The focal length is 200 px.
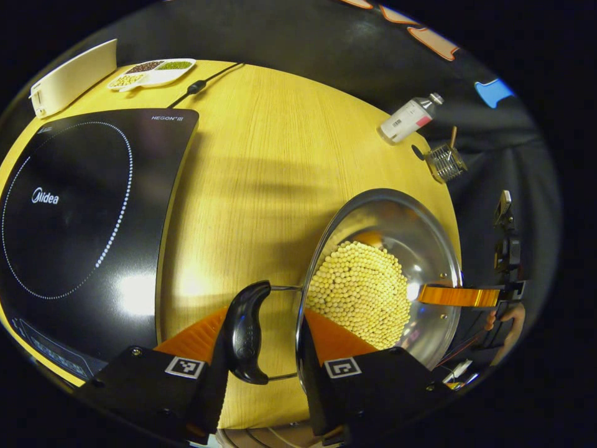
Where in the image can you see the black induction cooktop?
(79,211)

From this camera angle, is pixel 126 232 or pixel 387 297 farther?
pixel 387 297

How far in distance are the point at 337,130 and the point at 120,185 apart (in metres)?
0.318

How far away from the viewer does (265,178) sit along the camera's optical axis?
0.215 meters

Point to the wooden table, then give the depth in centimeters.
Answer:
[252, 162], 21.5 centimeters

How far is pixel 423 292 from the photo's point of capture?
0.248 metres

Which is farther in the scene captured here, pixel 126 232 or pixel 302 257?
pixel 302 257

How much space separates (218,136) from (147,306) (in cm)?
21.9

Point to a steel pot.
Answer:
[415, 242]

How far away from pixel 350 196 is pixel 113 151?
0.917ft

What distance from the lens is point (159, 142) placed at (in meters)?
0.132

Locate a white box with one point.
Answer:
(73, 78)

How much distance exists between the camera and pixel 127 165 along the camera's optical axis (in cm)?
11.4

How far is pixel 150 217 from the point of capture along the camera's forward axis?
117mm

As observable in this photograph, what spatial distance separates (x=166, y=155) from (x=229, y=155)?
8.2 centimetres

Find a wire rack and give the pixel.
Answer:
[446, 162]

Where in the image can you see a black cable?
[197,87]

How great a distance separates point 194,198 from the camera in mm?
175

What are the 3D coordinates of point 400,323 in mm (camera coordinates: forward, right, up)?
(222, 153, -156)

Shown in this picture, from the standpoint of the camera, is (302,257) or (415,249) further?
(415,249)

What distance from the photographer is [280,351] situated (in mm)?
167

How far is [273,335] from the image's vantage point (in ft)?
0.572

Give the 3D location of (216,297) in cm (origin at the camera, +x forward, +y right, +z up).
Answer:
(15.9, -7.3, -7.6)
